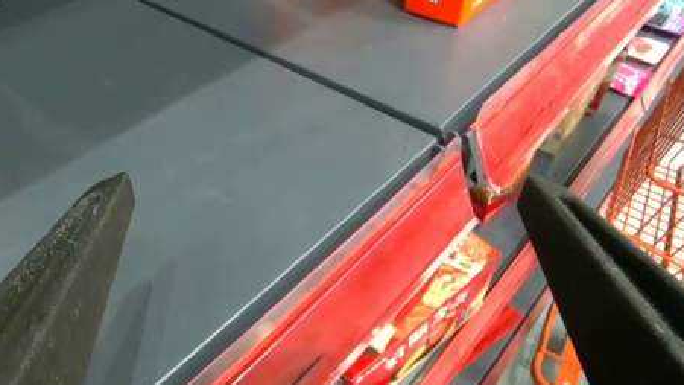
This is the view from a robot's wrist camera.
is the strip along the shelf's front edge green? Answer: No, it's red.
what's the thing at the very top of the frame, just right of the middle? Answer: It's an orange box, partly cut off by the frame.
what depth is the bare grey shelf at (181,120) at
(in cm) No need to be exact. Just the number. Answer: 26
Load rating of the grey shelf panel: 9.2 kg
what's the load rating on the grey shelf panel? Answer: The grey shelf panel is rated for 9.2 kg.
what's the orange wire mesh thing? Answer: It looks like a shopping cart or basket.
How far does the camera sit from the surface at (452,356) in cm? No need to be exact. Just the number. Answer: 68
